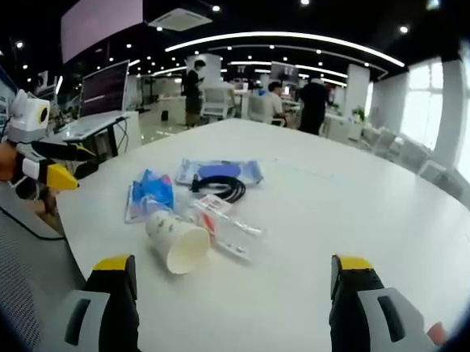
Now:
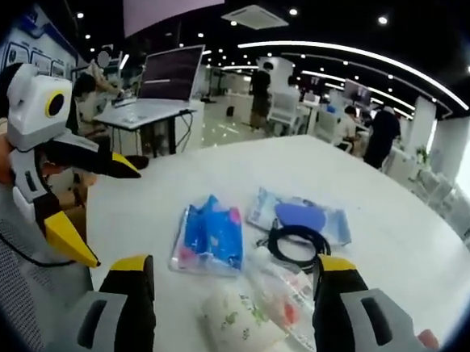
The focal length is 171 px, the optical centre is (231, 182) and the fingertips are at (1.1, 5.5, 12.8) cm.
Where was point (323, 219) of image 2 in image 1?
[238, 169]
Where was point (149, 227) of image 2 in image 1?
[106, 203]
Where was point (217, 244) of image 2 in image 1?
[154, 197]
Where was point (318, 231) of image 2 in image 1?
[234, 177]
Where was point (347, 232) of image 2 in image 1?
[259, 172]
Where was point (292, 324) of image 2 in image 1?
[214, 231]
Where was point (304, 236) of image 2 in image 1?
[223, 182]
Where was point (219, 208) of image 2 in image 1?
[153, 177]
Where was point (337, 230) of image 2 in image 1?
[251, 174]
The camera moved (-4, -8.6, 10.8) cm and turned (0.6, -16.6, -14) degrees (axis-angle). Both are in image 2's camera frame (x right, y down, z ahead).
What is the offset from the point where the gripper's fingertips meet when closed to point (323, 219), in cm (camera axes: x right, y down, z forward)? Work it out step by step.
Match in image 1: (238, 169)
Lens distortion: too large to triangulate
Depth by eye ≈ 31.5 cm
Right of the camera ≈ 19.3 cm
Down from the camera ≈ 7.6 cm
Offset = (right, down, depth) - fingertips = (19.3, 7.6, 31.5) - (1.1, 5.5, 12.8) = (18.2, 2.1, 18.7) cm
If I closed now, would that point be between the fingertips? no
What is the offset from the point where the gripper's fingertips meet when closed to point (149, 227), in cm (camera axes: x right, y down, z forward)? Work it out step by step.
Match in image 1: (106, 203)
Lens distortion: too large to triangulate
Depth by eye ≈ 27.4 cm
Right of the camera ≈ -14.5 cm
Down from the camera ≈ 7.9 cm
Offset = (right, down, depth) - fingertips = (-14.5, 7.9, 27.4) - (1.1, 5.5, 12.8) = (-15.6, 2.4, 14.6) cm
If I closed now, would that point be between the fingertips? no
